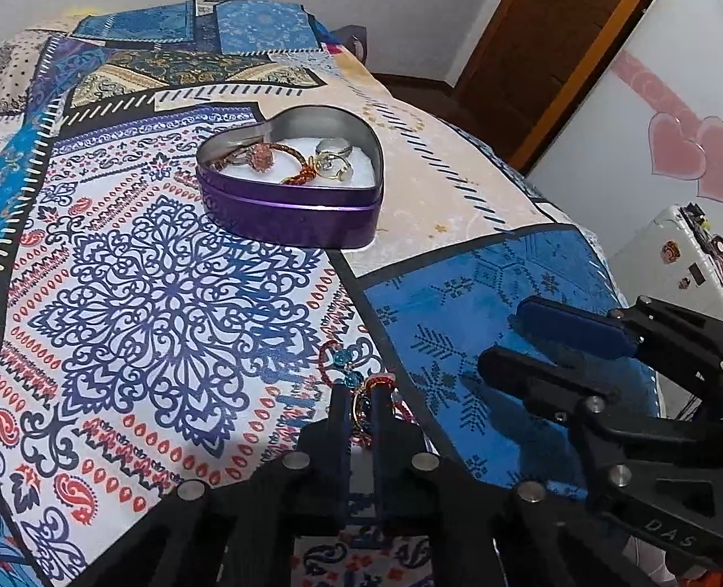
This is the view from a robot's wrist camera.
camera depth of point (149,123):
19.5 centimeters
the purple heart-shaped tin at (301,218) to point (361,477) depth separation:
4.2 centimeters
which nearer point (389,84) vs point (351,244):
Point (351,244)
depth reading for point (439,357):
14.4 centimeters
point (232,228) z-depth:
16.1 centimeters
est. distance the purple heart-shaped tin at (301,218) to point (351,244):
2.9 centimeters
point (340,223) depth:
15.5 centimeters
true distance point (439,357) to point (232,228):
11.7 centimeters
